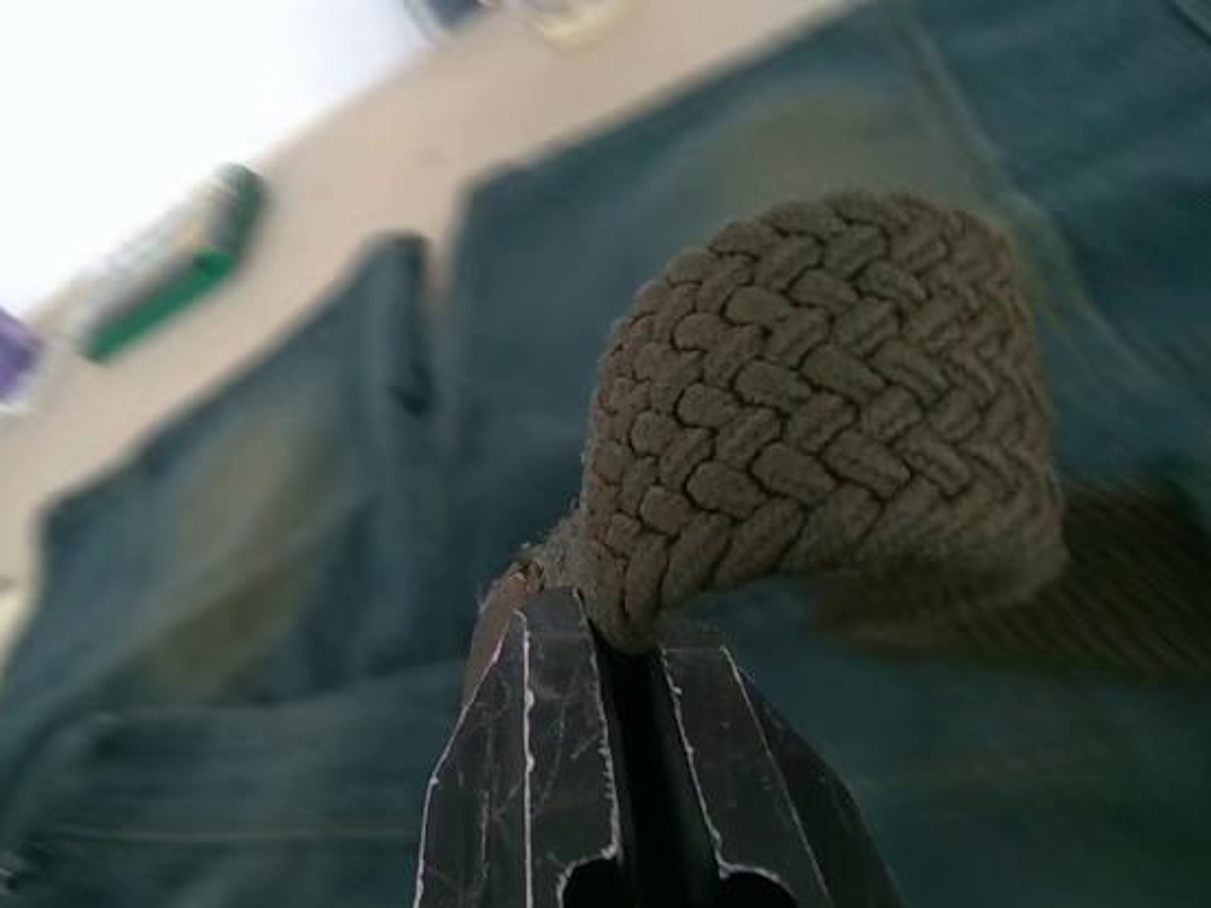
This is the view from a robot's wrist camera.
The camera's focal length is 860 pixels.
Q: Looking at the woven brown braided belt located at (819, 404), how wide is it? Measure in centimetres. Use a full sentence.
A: The breadth of the woven brown braided belt located at (819, 404) is about 3.9 centimetres.
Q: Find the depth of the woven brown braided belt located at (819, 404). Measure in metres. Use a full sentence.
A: In camera coordinates, the woven brown braided belt located at (819, 404) has a depth of 0.069 metres.
